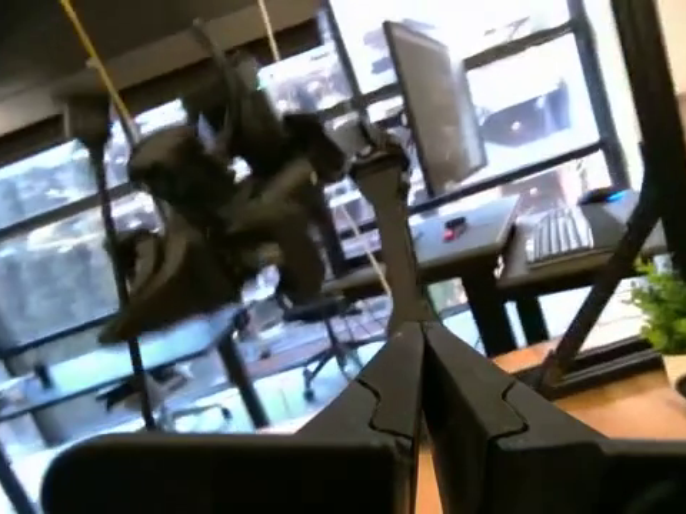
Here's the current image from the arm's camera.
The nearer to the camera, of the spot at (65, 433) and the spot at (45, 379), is the spot at (45, 379).
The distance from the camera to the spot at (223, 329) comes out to 2.09 m.
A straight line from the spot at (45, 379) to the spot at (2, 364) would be 1.73 m long.
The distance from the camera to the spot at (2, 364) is 3.63 m.
